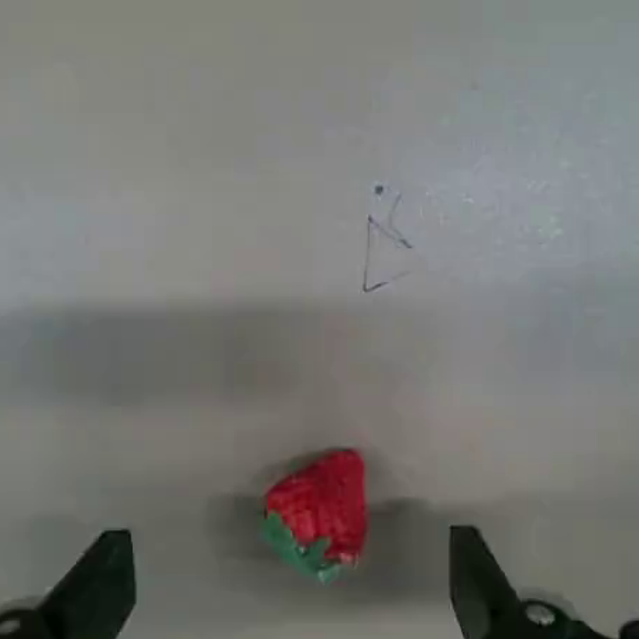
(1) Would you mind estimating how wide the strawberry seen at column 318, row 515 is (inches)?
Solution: about 1.2 in
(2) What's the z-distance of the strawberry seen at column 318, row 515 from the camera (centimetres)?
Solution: about 15.2 cm
